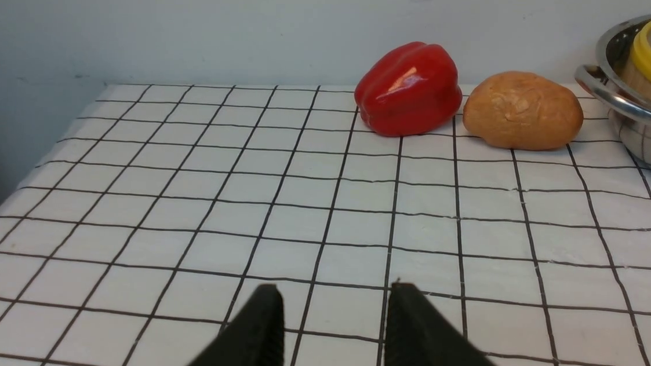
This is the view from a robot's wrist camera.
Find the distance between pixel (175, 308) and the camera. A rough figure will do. about 32 cm
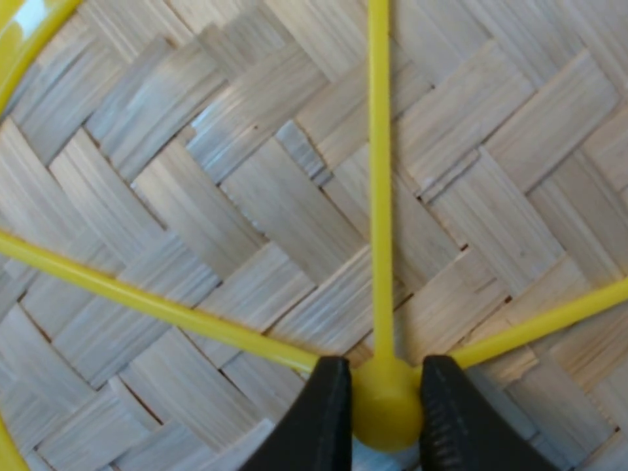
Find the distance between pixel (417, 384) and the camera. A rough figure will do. about 11 cm
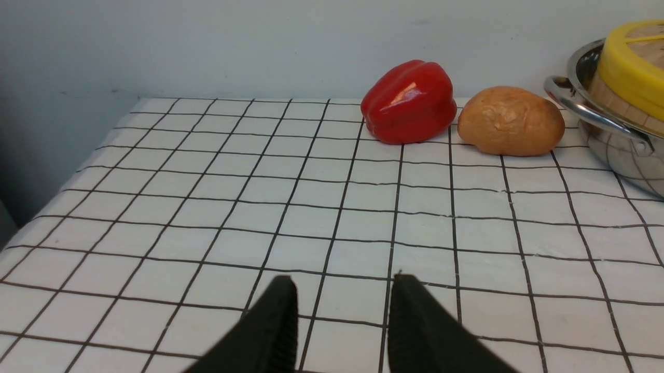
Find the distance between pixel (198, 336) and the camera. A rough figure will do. about 29 cm
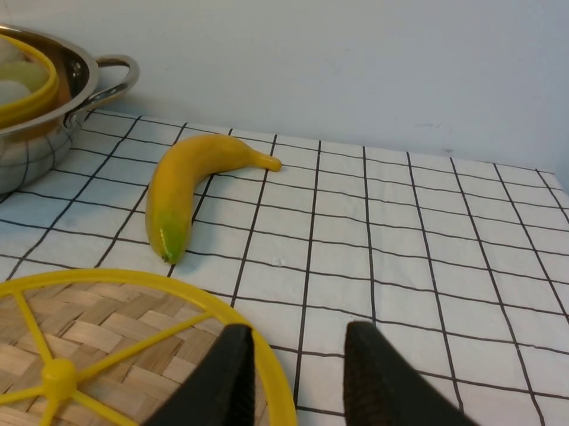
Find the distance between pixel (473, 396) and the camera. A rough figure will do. about 33 cm
